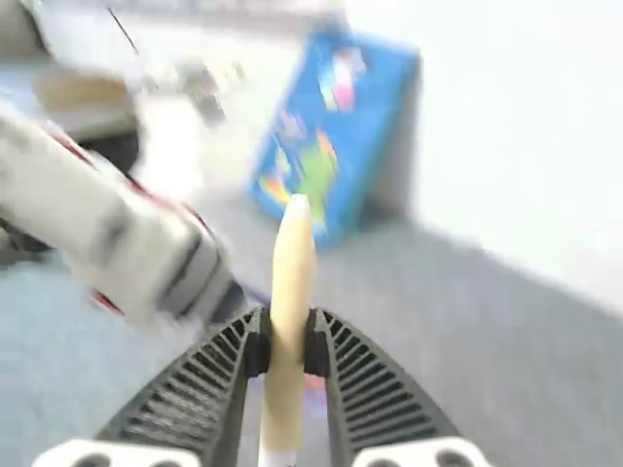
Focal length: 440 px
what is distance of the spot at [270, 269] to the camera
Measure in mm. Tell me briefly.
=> I'd estimate 508 millimetres.
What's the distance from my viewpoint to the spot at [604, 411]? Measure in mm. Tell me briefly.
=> Maybe 349 millimetres.
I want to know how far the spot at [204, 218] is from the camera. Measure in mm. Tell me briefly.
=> I'd estimate 605 millimetres.
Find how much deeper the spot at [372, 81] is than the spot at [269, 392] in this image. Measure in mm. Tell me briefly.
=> Something like 409 millimetres.
